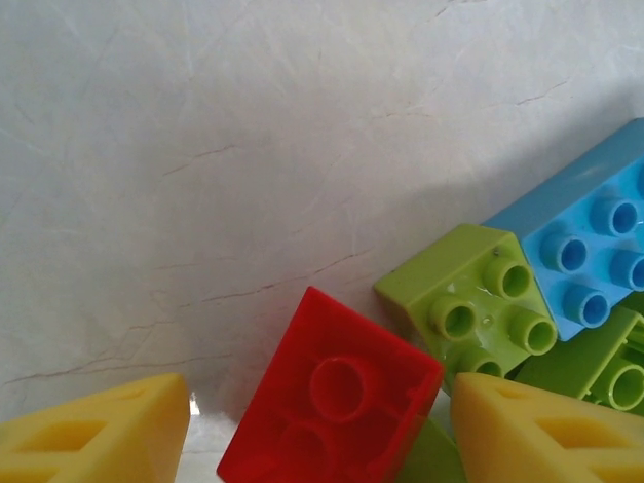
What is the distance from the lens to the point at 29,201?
8.3cm

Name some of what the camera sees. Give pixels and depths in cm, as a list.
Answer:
- longer light-blue brick (590,246): 9.9 cm
- lime-green square brick (466,307): 8.9 cm
- glossy red brick (333,405): 8.1 cm

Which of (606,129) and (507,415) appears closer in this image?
(507,415)

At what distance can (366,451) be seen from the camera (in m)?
0.078

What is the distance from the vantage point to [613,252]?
101mm

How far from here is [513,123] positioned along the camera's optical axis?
4.33 inches

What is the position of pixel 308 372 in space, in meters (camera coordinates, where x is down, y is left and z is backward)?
(0.027, 0.003, -0.084)

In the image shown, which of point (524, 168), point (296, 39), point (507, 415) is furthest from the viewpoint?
point (524, 168)

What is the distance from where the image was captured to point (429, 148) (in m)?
0.105

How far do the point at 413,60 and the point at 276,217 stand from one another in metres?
0.052

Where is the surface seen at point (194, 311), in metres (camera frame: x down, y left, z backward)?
(0.017, 0.030, -0.096)

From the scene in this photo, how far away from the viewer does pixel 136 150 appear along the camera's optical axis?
8.7cm

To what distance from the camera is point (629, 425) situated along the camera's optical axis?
0.066 meters

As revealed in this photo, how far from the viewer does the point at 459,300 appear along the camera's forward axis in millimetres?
89

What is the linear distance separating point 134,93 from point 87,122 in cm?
1.2

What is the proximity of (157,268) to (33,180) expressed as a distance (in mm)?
31

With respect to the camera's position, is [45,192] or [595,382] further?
[595,382]
